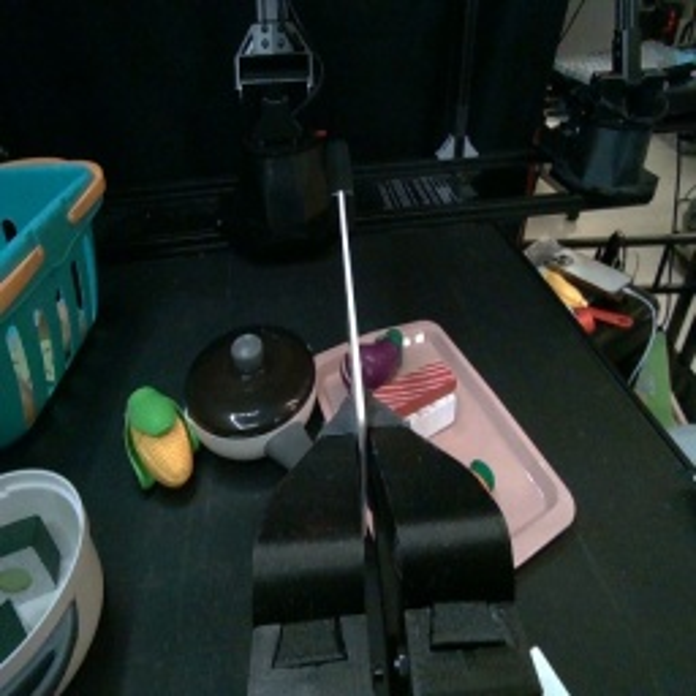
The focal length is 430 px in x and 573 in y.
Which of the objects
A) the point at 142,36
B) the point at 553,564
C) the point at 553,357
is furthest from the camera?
the point at 142,36

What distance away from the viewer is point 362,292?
50.3cm

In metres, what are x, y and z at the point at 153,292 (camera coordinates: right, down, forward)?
(-0.237, -0.054, 0.514)

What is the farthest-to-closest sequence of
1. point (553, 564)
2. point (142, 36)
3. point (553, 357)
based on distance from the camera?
point (142, 36)
point (553, 357)
point (553, 564)

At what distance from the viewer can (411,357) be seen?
16.51 inches

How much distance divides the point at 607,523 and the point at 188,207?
61.7cm

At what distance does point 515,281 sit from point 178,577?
0.423 metres

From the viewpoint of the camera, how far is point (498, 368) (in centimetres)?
41.0

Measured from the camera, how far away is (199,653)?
254 millimetres

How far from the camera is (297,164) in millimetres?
518

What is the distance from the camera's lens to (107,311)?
1.597ft

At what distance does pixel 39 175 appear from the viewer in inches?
17.55

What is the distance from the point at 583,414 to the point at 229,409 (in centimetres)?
29.6

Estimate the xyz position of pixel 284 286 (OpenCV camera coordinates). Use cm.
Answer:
(-7.9, -5.8, 51.6)

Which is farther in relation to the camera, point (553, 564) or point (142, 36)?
point (142, 36)

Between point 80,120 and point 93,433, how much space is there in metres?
0.501

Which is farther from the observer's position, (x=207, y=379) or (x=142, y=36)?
(x=142, y=36)

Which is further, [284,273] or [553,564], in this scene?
[284,273]

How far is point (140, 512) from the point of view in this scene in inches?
12.49

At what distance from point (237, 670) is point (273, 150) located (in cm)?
41.5

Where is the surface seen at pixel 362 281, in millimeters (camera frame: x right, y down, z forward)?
(16, -63, 518)

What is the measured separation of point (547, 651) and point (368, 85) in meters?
0.673

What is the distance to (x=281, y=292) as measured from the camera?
20.07 inches
